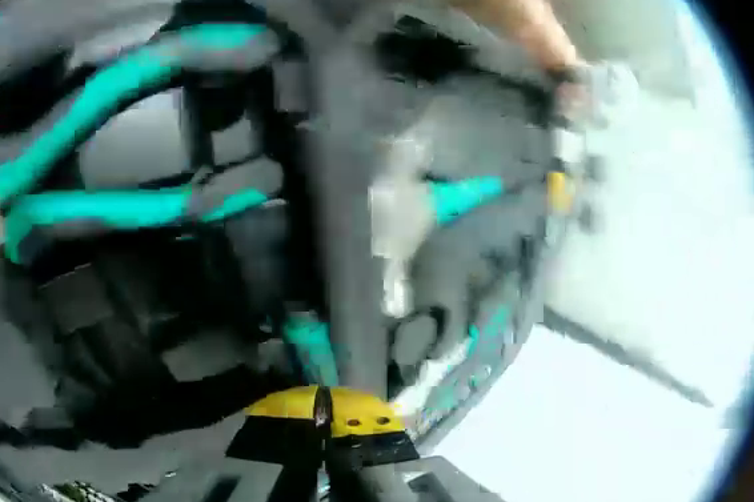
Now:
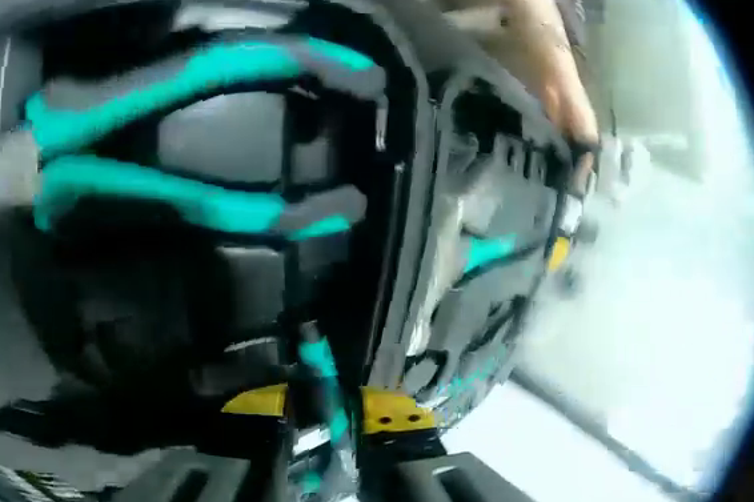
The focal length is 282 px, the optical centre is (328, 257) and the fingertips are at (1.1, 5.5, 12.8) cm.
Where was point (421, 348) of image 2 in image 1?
[408, 305]
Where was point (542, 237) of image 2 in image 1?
[535, 172]
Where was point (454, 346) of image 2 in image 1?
[452, 299]
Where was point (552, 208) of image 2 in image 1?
[539, 141]
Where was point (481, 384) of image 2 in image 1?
[508, 331]
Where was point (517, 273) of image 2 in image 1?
[512, 213]
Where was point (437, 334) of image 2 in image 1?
[424, 289]
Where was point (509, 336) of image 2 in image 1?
[523, 279]
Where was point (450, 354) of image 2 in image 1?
[449, 308]
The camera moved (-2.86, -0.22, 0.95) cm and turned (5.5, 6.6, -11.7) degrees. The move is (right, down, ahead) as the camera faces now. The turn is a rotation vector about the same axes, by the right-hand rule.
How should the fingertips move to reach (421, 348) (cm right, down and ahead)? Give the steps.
In image 1: (408, 305)
Lens distortion: small
Without the rotation = (408, 305) rotated by (-5.5, -6.6, 11.7) degrees = (361, 344)
Parallax in x = 361 - 421 = -60 px
Pixels from centre = 361 - 328 = 33 px
Depth = (focal length * move right - pixels from centre * move ahead) / parallax = (282 * (-2.86) - 33 * 0.95) / (-60) = (-806.52 - 31.35) / (-60) = -837.87 / (-60) = 14.0 cm
Right of the camera ~ 5.0 cm
Down from the camera ~ 4.9 cm
Offset = (right, down, depth) - fingertips = (5.0, 4.9, 14.0) - (1.1, 5.5, 12.8) = (3.9, -0.6, 1.2) cm
Between the fingers? maybe
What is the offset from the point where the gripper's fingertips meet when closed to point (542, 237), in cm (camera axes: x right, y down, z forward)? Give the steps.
In image 1: (535, 172)
Lens distortion: noticeable, but triangulation still works here
Without the rotation = (535, 172) rotated by (-5.5, -6.6, 11.7) degrees = (495, 242)
Parallax in x = 495 - 542 = -47 px
Pixels from centre = 495 - 328 = 167 px
Depth = (focal length * move right - pixels from centre * move ahead) / parallax = (282 * (-2.86) - 167 * 0.95) / (-47) = (-806.52 - 158.65) / (-47) = -965.17 / (-47) = 20.5 cm
Right of the camera ~ 19.9 cm
Down from the camera ~ -1.8 cm
Offset = (right, down, depth) - fingertips = (19.9, -1.8, 20.5) - (1.1, 5.5, 12.8) = (18.8, -7.3, 7.7) cm
Between the fingers? no
